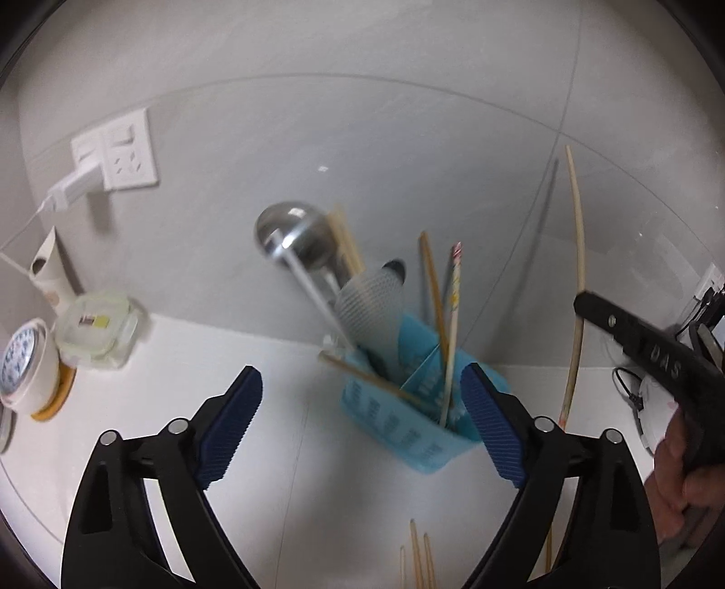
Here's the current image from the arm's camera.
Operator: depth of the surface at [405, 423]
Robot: Approximately 237 millimeters.
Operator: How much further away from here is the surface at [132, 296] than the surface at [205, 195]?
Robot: Approximately 125 millimeters.
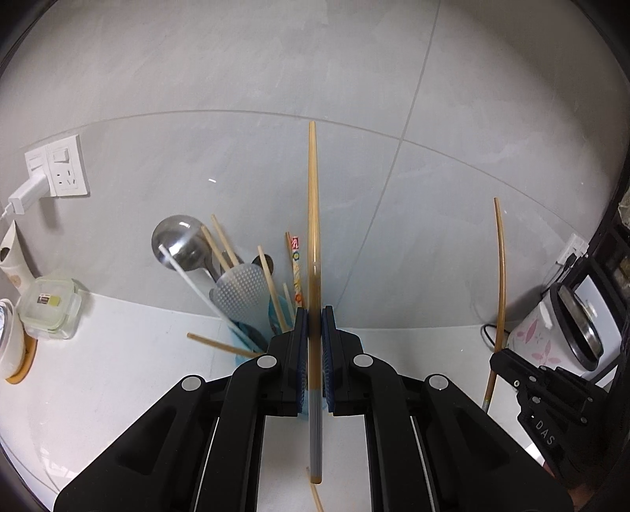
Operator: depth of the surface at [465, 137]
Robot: Approximately 205 millimeters.
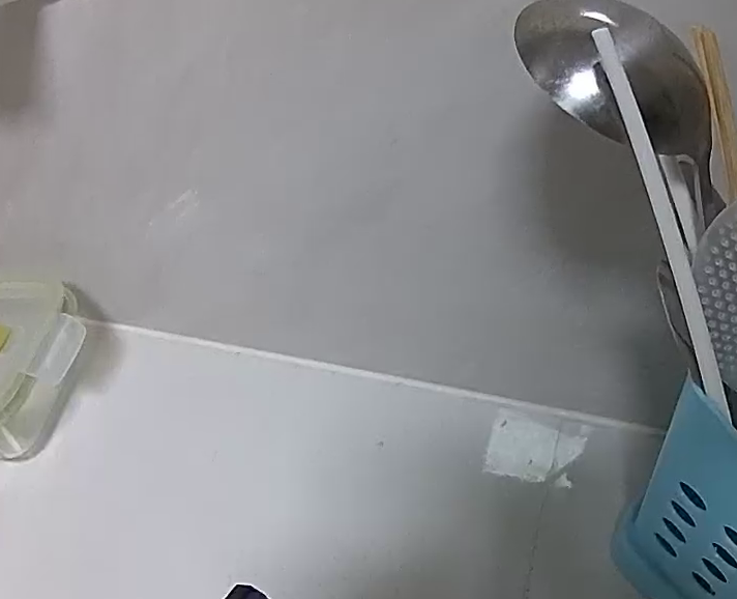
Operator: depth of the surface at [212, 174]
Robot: Approximately 326 millimeters.
